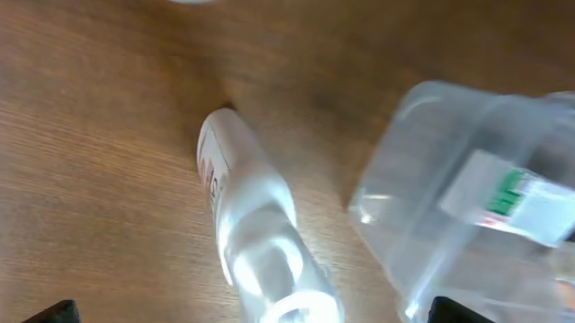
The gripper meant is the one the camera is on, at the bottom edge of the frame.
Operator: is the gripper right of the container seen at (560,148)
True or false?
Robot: False
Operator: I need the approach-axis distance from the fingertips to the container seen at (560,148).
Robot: Something like 21 cm.
